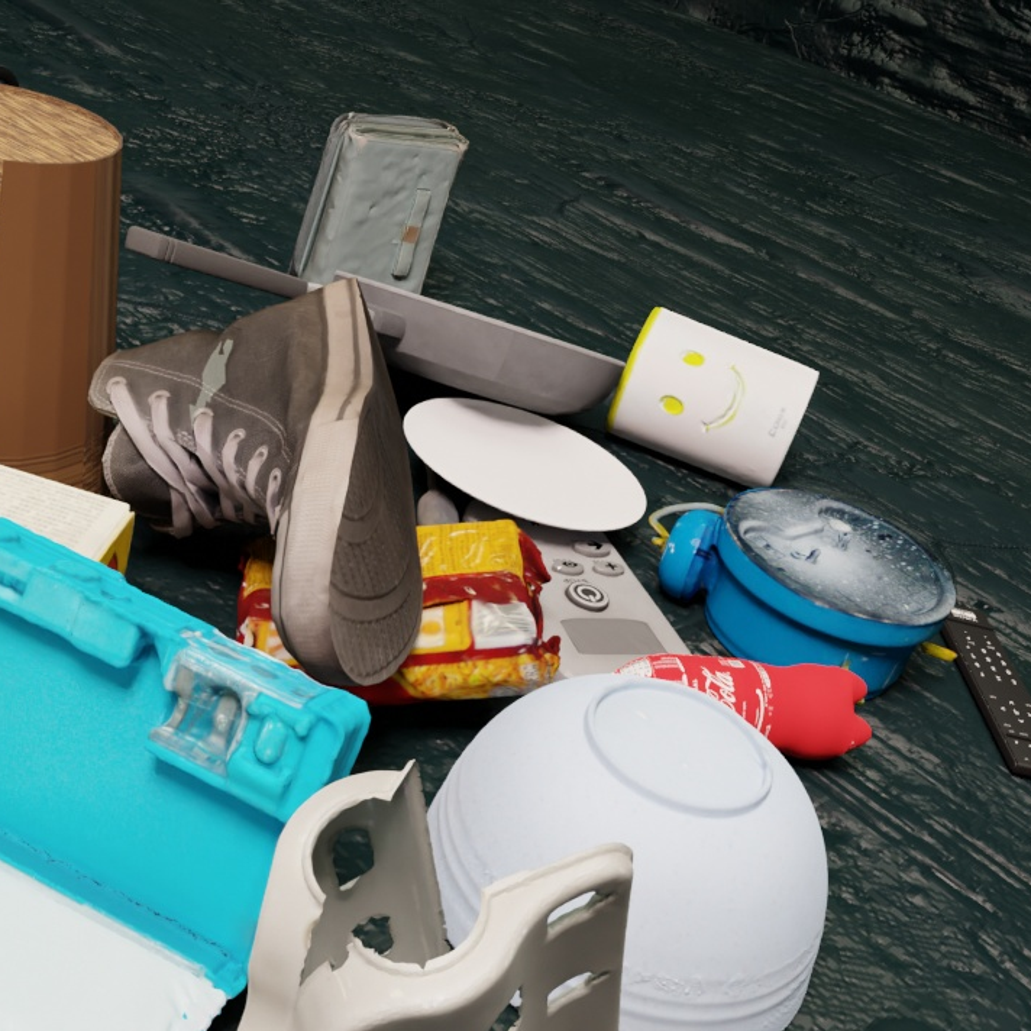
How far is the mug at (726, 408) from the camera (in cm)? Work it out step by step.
Opposite edges: (624, 364), (796, 433)
Physical span ~ 11.3 cm
Apparent span = sqrt((796 - 624)**2 + (433 - 364)**2) = 185 px
Focal length ~ 1330 px
Distance from the camera = focal length * physical span / apparent span = 1330 * 11.3 / 185 = 81.2 cm
